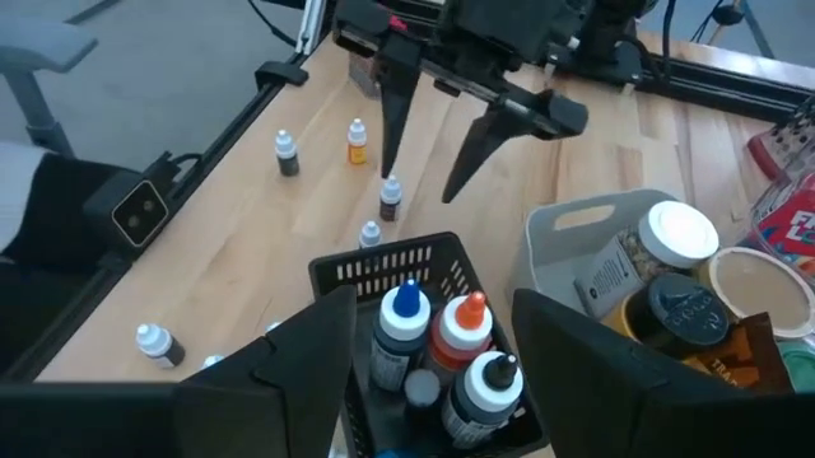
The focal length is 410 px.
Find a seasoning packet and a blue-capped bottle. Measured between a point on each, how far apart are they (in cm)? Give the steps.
Seasoning packet: at (743, 360), depth ≈ 21.1 cm
Blue-capped bottle: at (400, 325), depth ≈ 22.4 cm
Difference in the image plane ≈ 17.8 cm
Depth difference = 22.4 − 21.1 = 1.3 cm
Distance = √(difference in the image plane² + depth difference²) = √(17.8² + 1.3²) = 17.8 cm
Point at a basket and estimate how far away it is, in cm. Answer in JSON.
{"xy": [428, 260], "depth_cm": 32.2}
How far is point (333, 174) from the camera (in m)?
0.413
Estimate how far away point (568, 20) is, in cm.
21.4
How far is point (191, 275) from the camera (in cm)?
33.4
